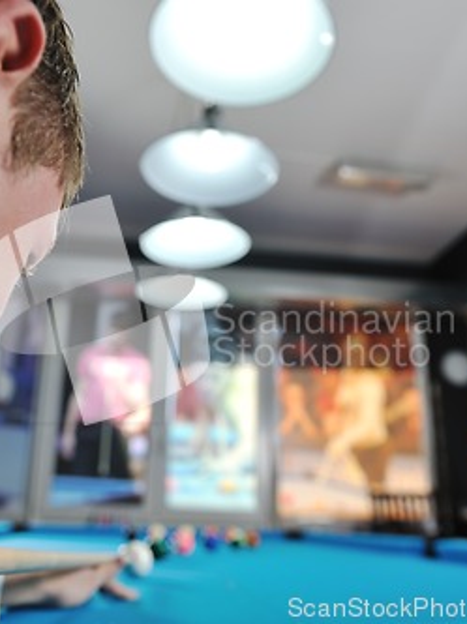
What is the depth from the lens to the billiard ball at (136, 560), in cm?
148.0
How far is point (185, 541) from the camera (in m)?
2.552
